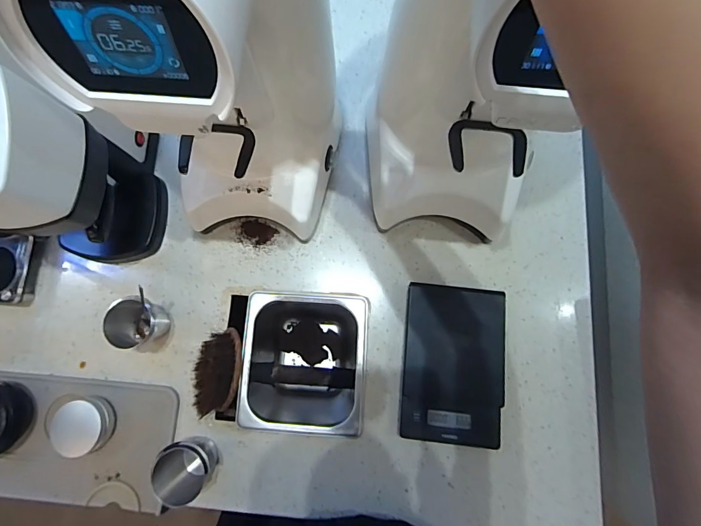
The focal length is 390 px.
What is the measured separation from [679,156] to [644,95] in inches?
0.83

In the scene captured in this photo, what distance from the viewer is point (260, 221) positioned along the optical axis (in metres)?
0.541

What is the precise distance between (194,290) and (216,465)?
220mm

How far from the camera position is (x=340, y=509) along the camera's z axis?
0.487 meters

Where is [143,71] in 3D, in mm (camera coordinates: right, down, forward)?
(-121, -112, 213)

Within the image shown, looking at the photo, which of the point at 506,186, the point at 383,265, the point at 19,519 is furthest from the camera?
the point at 19,519

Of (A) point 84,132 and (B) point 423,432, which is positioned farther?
(B) point 423,432

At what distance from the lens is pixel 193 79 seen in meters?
0.216

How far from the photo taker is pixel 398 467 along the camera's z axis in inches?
19.53

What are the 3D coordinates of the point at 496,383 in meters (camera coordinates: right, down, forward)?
(0.173, 0.143, 0.490)

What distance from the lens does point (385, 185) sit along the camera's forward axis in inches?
18.93

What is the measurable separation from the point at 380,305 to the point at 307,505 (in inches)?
10.09

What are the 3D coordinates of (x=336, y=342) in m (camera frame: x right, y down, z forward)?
(-0.025, 0.129, 0.651)

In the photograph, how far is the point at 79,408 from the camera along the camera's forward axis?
45.5 cm

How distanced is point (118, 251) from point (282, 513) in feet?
1.309

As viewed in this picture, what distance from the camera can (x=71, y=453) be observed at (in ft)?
1.473

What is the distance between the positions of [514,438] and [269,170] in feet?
1.463

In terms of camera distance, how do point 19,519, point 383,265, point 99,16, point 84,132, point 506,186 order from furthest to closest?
point 19,519, point 383,265, point 506,186, point 84,132, point 99,16

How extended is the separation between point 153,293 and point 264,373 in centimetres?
18.8

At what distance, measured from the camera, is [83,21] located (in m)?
0.187

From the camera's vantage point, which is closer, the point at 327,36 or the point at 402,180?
the point at 327,36

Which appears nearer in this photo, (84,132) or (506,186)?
(84,132)

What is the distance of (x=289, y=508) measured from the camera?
483 mm
